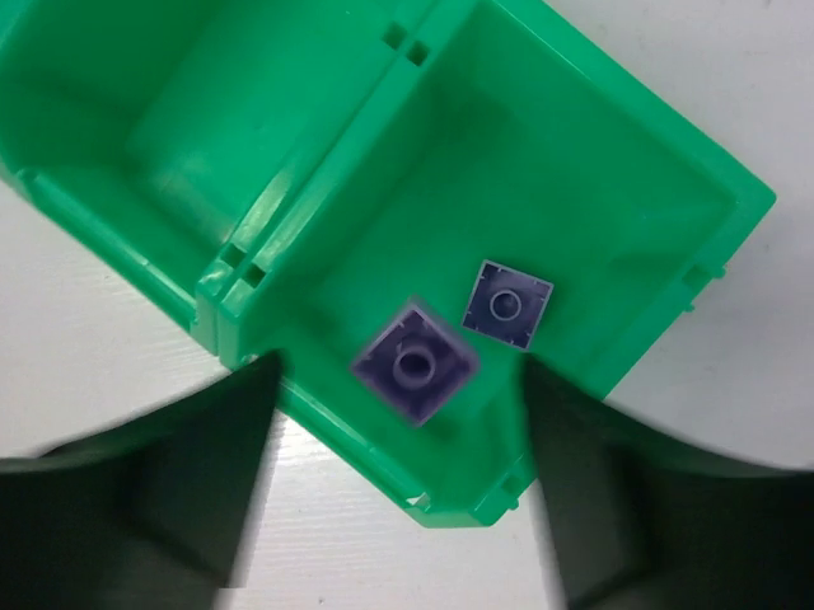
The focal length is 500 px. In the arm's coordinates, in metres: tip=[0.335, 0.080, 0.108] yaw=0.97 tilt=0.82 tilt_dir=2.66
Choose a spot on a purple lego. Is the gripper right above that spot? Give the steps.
Purple lego: at (416, 365)
Going straight down, the gripper lands at: (429, 333)
Error right in the picture ≈ -0.006 m
Error up in the picture ≈ -0.015 m
Picture right, in the arm's axes = (cos(yaw), sin(yaw)) = (cos(0.97), sin(0.97)) = (0.565, 0.825)
Picture up, in the arm's axes = (-sin(yaw), cos(yaw)) = (-0.825, 0.565)
Move = error right × picture right + error up × picture up = -0.006 × (0.565, 0.825) + (-0.015) × (-0.825, 0.565) = (0.009, -0.013) m
Goal = tip + move = (0.335, 0.080) + (0.009, -0.013) = (0.344, 0.067) m
Distance to move = √(0.009² + (-0.013)²) = 0.016 m
Lined up (within 0.02 m)? 0.016 < 0.02, so yes
